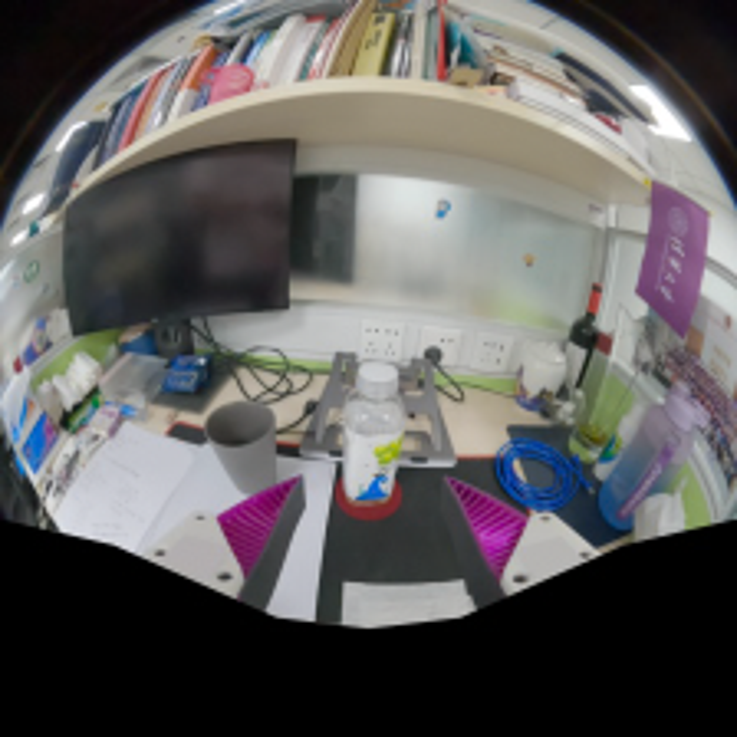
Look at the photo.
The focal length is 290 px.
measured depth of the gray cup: 34.1 cm
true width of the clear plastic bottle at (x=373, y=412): 5.5 cm
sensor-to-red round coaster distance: 32.5 cm
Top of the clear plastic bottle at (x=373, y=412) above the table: 17.8 cm
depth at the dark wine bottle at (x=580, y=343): 46.7 cm
